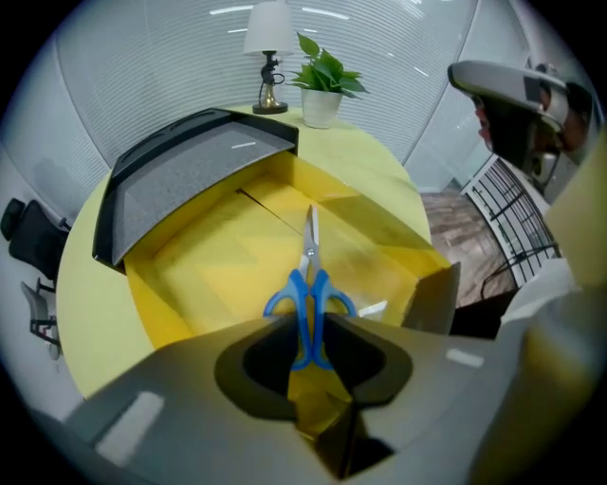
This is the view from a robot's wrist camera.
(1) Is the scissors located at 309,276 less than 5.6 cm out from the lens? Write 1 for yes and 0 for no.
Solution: 0
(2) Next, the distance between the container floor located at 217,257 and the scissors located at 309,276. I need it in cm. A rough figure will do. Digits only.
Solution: 9
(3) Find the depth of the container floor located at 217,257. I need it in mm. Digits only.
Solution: 124
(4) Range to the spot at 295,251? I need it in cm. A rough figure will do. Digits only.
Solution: 13
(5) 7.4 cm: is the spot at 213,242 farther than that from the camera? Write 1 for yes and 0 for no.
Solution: 1
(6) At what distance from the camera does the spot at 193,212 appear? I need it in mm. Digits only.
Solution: 132
